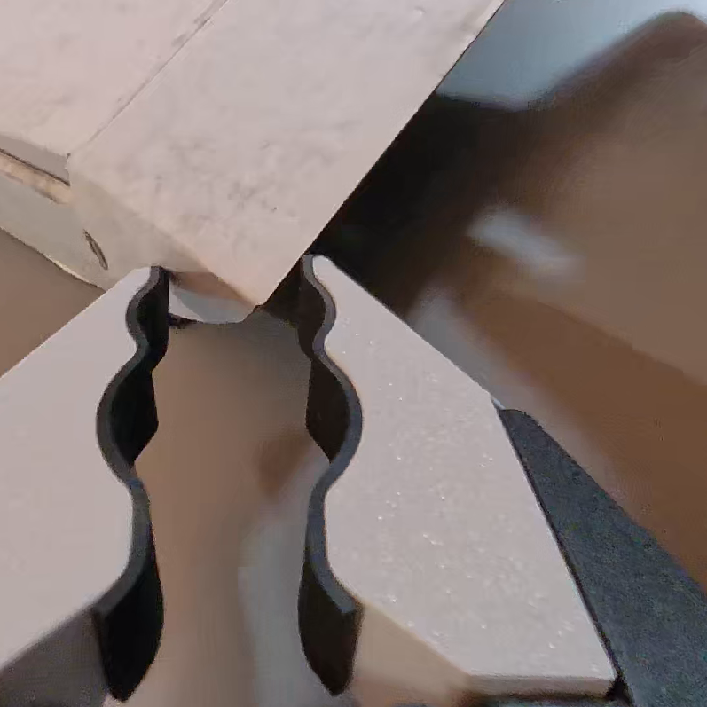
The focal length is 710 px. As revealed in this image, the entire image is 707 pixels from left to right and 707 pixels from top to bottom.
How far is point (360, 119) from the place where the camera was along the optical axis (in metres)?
0.15

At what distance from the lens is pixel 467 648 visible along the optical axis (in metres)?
0.07

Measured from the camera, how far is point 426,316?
0.635 feet

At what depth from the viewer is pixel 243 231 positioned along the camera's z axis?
0.14 meters

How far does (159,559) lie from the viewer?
6.67 inches

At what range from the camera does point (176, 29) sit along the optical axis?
155mm

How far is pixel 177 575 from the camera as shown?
167 millimetres

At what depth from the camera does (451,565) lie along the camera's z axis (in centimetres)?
7.7
